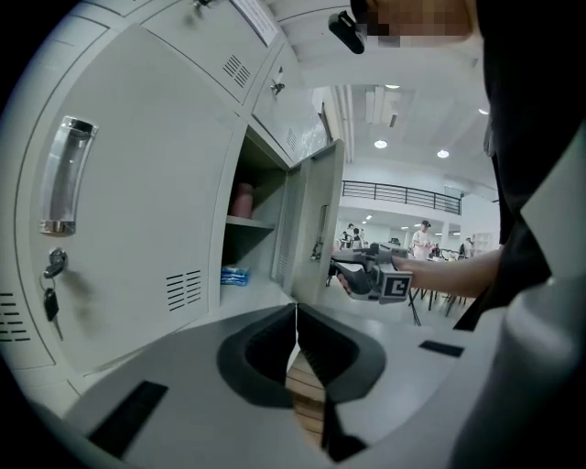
Question: how far away is the spot at pixel (280, 265) from the camera in this shot
Answer: 49.2 cm

Question: Which is nearest the camera out of the spot at pixel (219, 206) and the spot at pixel (352, 250)?
Answer: The spot at pixel (219, 206)

Question: For the spot at pixel (236, 264) and the spot at pixel (391, 212), which is farther from the camera?
Answer: The spot at pixel (391, 212)

